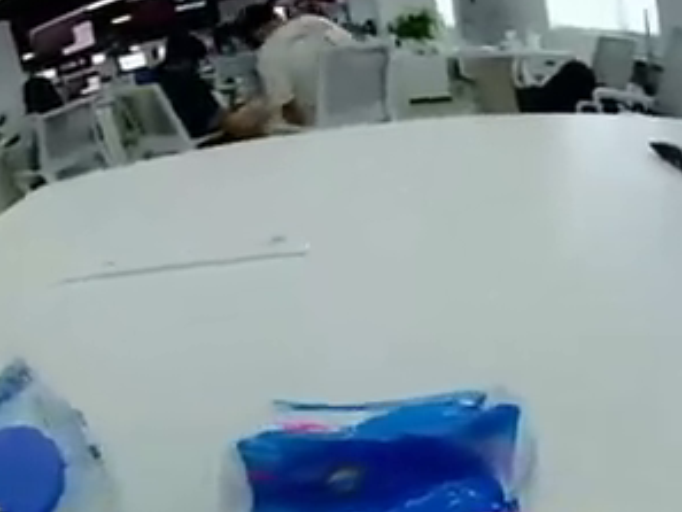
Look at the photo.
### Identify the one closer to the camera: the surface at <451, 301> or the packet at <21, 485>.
packet at <21, 485>

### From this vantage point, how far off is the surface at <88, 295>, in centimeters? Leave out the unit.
46

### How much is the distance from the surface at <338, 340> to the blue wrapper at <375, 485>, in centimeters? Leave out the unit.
15

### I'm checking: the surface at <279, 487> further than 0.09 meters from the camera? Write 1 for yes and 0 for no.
1

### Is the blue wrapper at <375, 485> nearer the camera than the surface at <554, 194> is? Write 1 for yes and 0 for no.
1

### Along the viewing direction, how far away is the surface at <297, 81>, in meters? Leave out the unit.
1.97

